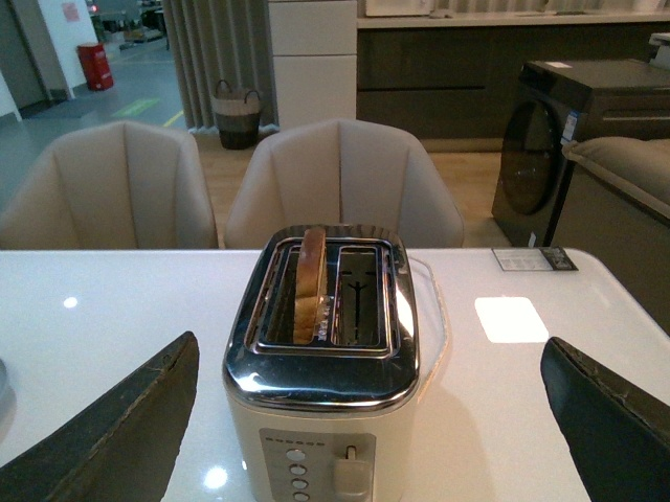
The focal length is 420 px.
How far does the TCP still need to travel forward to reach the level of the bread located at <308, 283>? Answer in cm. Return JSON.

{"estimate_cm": 21.4}

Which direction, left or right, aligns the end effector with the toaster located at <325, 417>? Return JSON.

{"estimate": "left"}

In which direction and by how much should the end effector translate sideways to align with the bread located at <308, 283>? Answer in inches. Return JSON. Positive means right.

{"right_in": -1.2}

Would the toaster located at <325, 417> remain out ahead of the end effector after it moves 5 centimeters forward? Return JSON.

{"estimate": true}

